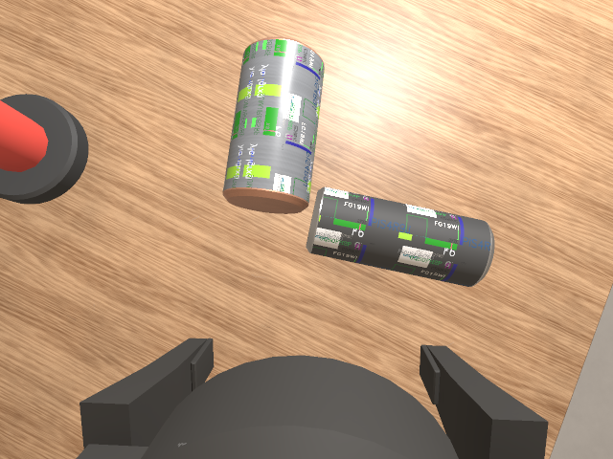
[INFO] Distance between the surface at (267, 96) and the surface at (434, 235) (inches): 6.1
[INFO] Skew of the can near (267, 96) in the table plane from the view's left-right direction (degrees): 84
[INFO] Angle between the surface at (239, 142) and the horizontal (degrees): 41
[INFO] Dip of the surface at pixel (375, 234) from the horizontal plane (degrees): 13
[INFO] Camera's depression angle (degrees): 81
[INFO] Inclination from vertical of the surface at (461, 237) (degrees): 80
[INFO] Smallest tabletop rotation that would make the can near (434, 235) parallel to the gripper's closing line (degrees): 11
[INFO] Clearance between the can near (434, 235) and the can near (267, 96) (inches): 0.2
